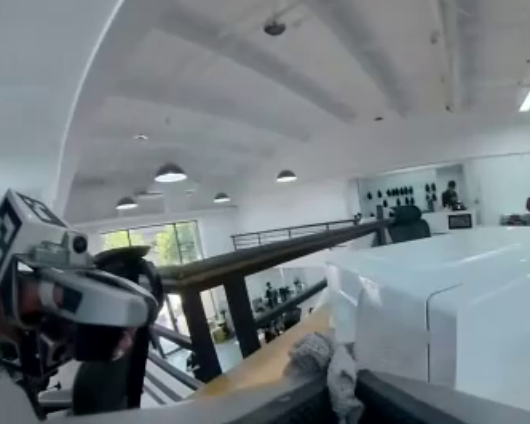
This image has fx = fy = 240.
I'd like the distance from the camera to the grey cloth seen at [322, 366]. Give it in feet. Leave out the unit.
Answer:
0.3
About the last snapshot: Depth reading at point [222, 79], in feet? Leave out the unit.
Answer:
12.7
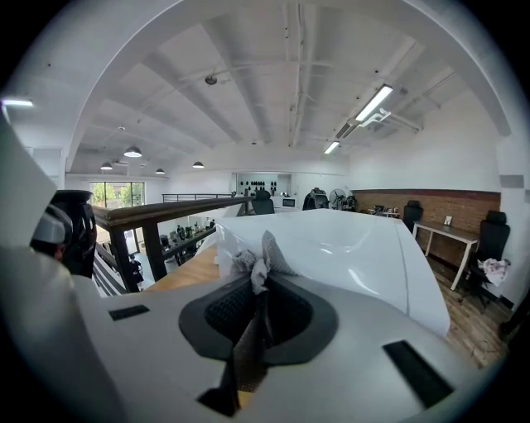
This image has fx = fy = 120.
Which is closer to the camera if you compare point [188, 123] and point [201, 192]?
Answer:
point [188, 123]
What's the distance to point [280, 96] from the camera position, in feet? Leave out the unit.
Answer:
8.3
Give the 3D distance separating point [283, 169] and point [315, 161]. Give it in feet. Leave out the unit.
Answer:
4.9
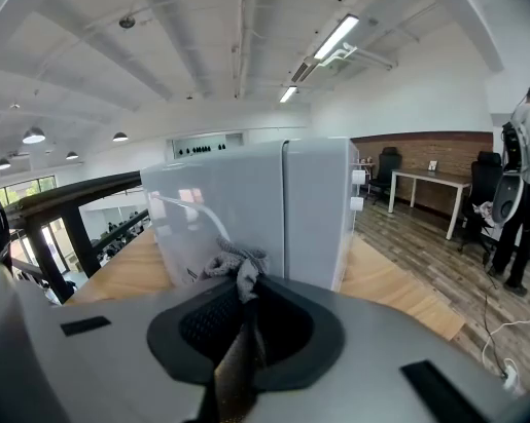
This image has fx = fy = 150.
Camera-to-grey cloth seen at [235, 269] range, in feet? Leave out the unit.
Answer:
0.3
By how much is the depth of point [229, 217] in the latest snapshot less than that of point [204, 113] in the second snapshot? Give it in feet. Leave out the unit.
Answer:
9.5
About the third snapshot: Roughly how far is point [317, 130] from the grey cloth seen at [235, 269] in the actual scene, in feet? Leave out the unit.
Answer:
19.2
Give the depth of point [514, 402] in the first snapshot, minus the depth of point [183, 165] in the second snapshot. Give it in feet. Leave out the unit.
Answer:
-17.4
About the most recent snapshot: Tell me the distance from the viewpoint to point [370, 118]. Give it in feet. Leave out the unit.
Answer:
9.4
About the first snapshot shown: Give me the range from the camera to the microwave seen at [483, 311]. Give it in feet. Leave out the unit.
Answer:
0.3
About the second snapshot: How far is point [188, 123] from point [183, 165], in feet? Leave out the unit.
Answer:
8.1
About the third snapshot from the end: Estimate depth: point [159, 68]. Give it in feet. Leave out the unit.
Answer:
10.9
